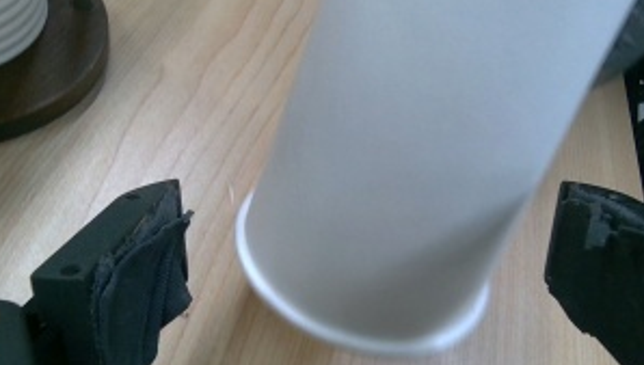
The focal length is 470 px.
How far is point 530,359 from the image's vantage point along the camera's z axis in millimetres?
181

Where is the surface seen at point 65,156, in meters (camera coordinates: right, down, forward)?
(-0.091, -0.009, 0.166)

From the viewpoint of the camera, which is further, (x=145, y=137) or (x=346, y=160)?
(x=145, y=137)

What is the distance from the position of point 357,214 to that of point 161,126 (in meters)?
0.12

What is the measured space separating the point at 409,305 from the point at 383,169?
35mm

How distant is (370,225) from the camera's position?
0.10m

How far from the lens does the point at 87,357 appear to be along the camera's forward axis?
0.07 meters

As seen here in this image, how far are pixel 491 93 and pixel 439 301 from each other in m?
0.05

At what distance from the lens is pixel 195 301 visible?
6.02 inches

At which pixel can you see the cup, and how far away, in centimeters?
[435,145], 9.0 centimeters

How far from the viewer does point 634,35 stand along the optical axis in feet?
0.30

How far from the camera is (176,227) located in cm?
8.9

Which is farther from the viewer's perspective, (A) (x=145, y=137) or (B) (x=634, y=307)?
(A) (x=145, y=137)

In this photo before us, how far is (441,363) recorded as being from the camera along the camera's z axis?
16.9 centimetres

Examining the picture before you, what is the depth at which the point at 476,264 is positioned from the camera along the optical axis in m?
0.10

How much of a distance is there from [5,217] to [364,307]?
0.392ft

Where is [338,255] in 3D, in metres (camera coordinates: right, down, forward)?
(0.004, 0.017, 0.105)

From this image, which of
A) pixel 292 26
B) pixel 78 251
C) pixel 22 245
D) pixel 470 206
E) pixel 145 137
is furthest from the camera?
pixel 292 26
